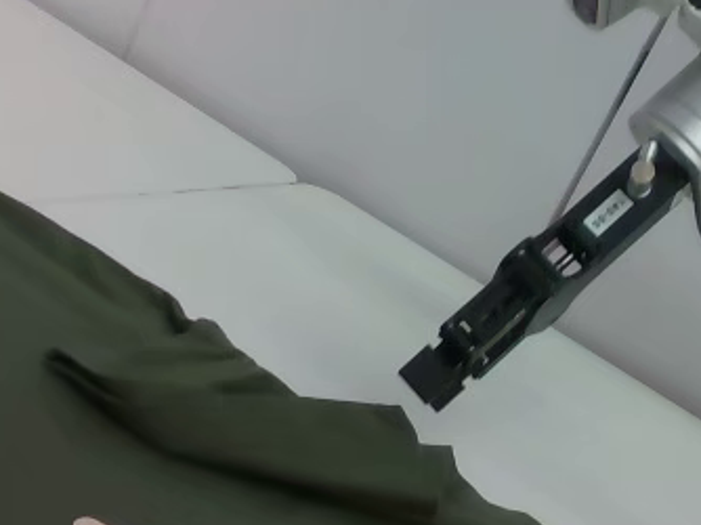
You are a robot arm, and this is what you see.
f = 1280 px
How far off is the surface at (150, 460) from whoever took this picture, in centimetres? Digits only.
50.3

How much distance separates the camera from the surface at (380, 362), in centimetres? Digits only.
70.9

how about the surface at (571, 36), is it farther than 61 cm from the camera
yep

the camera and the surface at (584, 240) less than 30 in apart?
yep

